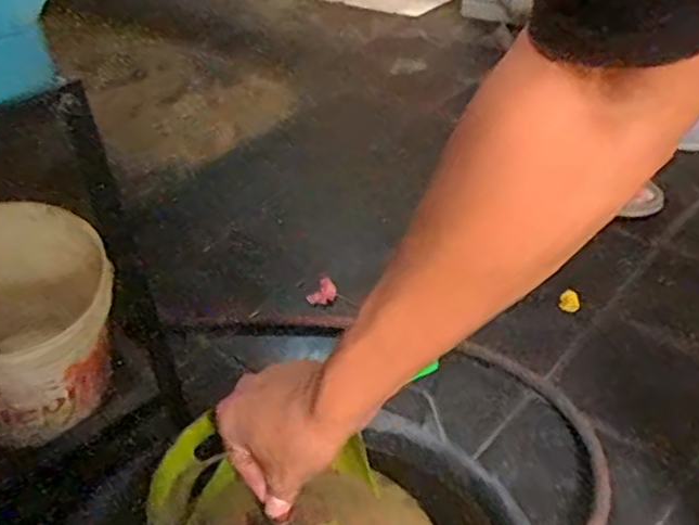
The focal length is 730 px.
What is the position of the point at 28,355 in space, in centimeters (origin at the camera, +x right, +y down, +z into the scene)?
(-29.5, 8.5, 65.8)

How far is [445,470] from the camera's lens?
69.8 centimetres

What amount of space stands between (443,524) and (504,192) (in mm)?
424

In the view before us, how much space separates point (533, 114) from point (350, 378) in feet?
0.599

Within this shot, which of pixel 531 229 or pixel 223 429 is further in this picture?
pixel 223 429

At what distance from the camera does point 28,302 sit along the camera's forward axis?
84.1cm

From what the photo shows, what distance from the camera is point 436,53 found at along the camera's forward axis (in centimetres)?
190.0

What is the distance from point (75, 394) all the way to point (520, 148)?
0.585 meters

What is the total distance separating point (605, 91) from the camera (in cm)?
30.1

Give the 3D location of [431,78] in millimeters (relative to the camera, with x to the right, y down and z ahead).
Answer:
(202, -452, 1813)

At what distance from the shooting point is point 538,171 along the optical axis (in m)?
0.337

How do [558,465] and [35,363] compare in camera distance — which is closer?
[35,363]

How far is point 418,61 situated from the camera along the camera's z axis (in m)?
1.888

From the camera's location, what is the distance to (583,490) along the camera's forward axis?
33.81 inches

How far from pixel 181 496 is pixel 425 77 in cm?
146.5

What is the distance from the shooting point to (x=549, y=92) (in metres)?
0.315

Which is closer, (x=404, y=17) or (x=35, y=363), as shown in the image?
(x=35, y=363)

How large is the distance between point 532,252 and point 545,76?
86 millimetres

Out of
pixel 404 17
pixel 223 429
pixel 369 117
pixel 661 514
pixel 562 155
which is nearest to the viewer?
pixel 562 155

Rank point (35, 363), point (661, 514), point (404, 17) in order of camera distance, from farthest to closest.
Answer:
point (404, 17) > point (661, 514) > point (35, 363)

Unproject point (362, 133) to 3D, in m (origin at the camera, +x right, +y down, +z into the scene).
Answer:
(0.029, -0.292, 1.665)

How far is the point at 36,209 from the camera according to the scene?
0.769m

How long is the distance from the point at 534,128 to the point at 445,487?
451 millimetres
